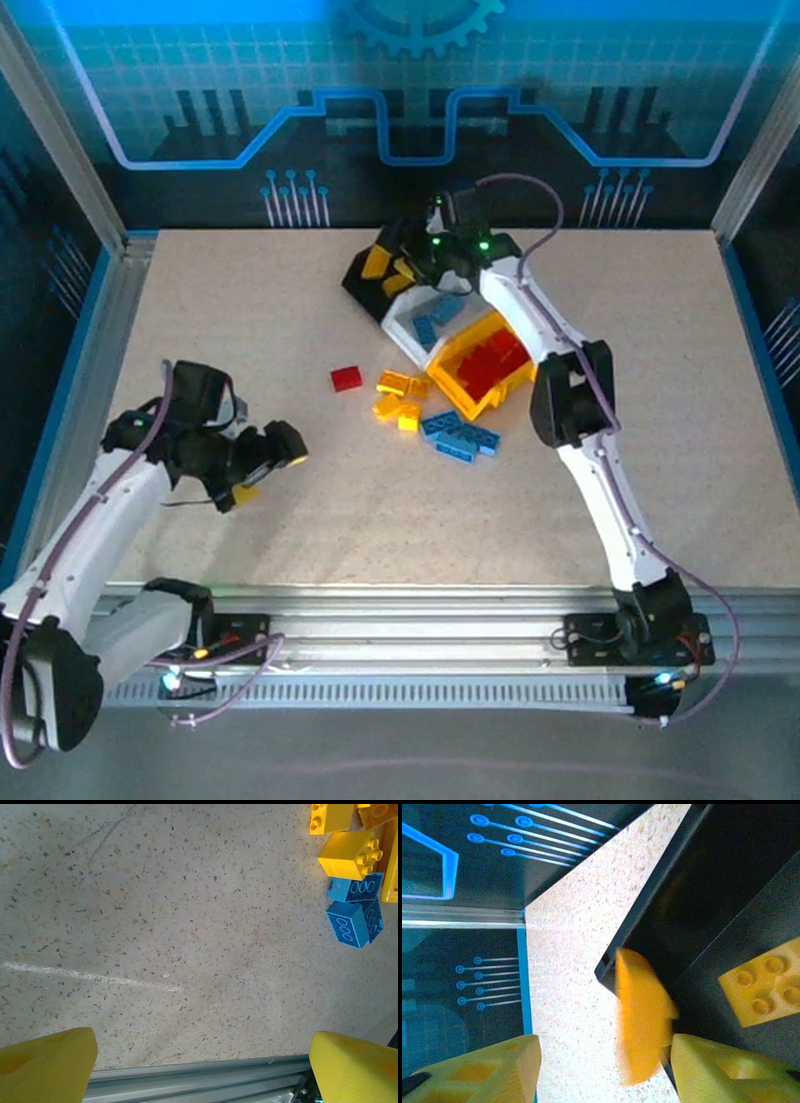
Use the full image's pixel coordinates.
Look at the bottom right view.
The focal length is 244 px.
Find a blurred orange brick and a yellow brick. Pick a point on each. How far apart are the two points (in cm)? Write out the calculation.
Blurred orange brick: pixel (641, 1015), depth ~ 11.2 cm
Yellow brick: pixel (766, 981), depth ~ 13.0 cm
Gap across the image ~ 7.2 cm
Depth gap = 13.0 - 11.2 = 1.8 cm
Total distance = sqrt(gap across the image**2 + depth gap**2) = sqrt(7.2**2 + 1.8**2) = 7.4 cm
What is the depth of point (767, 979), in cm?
13.0
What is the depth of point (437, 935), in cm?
54.4
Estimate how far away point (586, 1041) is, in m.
0.332
